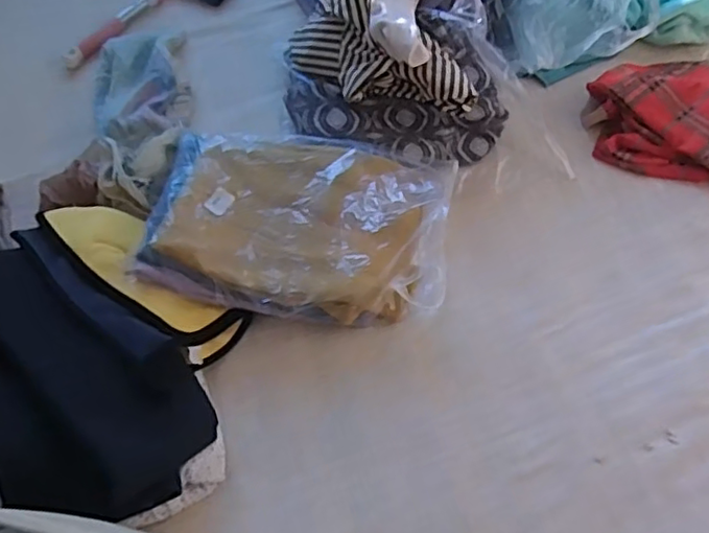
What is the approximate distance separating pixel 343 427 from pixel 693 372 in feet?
1.35

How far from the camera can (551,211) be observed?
2.763 ft

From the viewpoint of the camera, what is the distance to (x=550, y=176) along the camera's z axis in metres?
0.86

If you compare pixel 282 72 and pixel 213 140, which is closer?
pixel 213 140

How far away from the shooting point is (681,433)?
0.71 meters

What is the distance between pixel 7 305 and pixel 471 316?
0.51m

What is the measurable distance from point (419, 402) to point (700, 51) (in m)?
0.71

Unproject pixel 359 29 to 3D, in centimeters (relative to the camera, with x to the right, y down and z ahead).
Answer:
(0.8, -31.1, 81.9)

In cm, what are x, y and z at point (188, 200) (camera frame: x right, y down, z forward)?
(-19.8, -8.1, 77.4)

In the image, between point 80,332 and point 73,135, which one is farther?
point 73,135

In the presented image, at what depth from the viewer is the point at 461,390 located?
0.74m

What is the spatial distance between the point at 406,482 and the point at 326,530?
9.6 centimetres

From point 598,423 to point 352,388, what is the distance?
0.918ft

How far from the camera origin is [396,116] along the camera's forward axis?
86.9 cm

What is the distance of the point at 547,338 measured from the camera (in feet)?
2.50

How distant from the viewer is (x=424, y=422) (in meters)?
0.72

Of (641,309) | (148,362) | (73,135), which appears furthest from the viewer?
(73,135)

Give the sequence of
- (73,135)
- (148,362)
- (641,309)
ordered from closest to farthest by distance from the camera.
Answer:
(148,362) → (641,309) → (73,135)

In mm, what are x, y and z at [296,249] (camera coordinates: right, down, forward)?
(-69, -22, 775)

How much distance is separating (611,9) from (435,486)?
0.65m

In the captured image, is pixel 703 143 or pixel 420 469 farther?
pixel 703 143

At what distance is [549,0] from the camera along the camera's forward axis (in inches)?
32.69

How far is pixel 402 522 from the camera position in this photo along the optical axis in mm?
682
